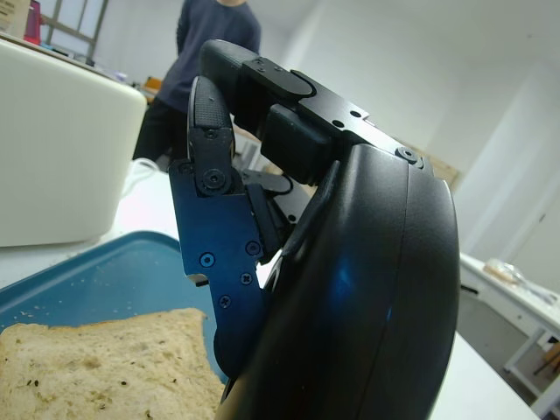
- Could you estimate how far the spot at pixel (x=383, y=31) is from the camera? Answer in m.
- ~3.023 m
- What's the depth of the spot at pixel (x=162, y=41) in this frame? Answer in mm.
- ~3260 mm
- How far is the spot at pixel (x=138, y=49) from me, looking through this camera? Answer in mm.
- ~3281 mm
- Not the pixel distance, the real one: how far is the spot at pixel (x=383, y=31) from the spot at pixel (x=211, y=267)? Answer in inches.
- ~150.3 in
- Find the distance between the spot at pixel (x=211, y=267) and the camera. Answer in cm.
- ~7.5 cm
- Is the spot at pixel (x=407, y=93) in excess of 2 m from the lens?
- yes
